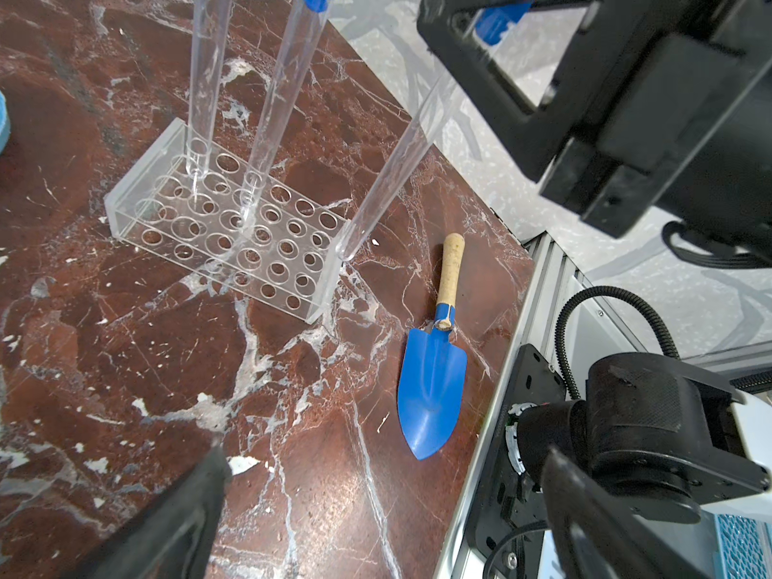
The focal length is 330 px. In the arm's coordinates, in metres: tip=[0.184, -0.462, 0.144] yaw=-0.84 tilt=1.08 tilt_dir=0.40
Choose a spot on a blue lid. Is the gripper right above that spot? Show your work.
Blue lid: pixel (495, 20)
Going straight down, the gripper lands at: (262, 482)
Gap right in the image ~ 0.012 m
Gap up in the image ~ 0.137 m
Image right, in the arm's axes = (cos(yaw), sin(yaw)) = (cos(-0.84), sin(-0.84)) = (0.667, -0.745)
Image up, in the arm's axes = (-sin(yaw), cos(yaw)) = (0.745, 0.667)
Move = gap right * image right + gap up * image up = 0.012 * (0.667, -0.745) + 0.137 * (0.745, 0.667) = (0.110, 0.082) m
New position = tip + move = (0.184, -0.462) + (0.110, 0.082) = (0.294, -0.380) m
Length of the move = sqrt(0.110**2 + 0.082**2) = 0.137 m
Lined up (within 0.02 m)? 0.137 >= 0.02, so no
